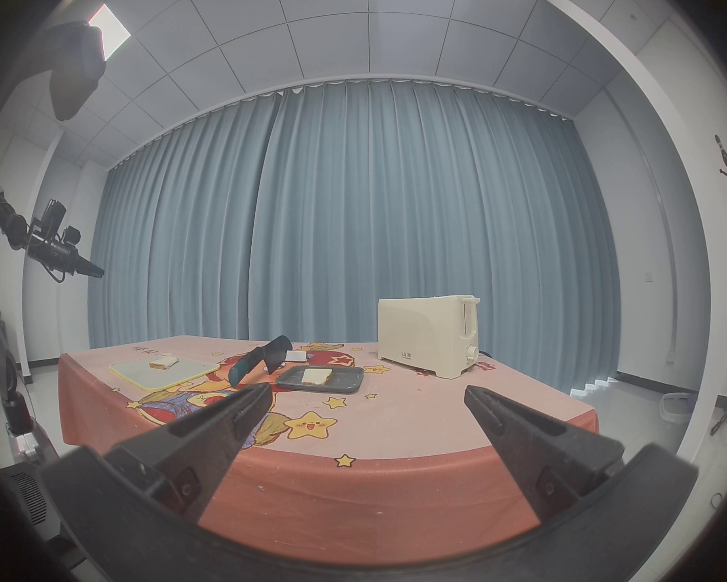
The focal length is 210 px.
From the camera's viewpoint, is point (438,193) closer in than the toaster at pixel (430,334)?
Answer: No
Estimate, in the real 3D scene, the distance from point (430,200) to the toaster at pixel (430,334).
Answer: About 1.15 m
Give me the depth of point (293,306).
Answer: About 1.30 m
How far does the camera sit from point (328,135)?
Answer: About 1.34 m
Is it point (535,144) or point (417,356) that's closer to the camera?
Answer: Point (417,356)
State how much farther from the camera point (430,200) is than point (423,443).
Answer: About 1.08 m
